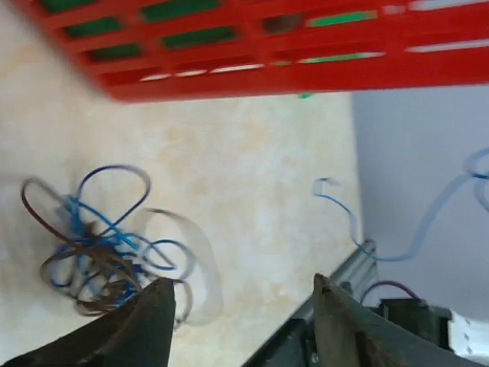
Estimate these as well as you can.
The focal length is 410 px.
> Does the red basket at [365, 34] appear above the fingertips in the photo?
Yes.
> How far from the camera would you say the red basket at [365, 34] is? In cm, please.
Maybe 14.0 centimetres.
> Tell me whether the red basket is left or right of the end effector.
From what I can see, right.
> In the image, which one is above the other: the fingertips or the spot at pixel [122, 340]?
In the image, the fingertips are above the spot at pixel [122, 340].
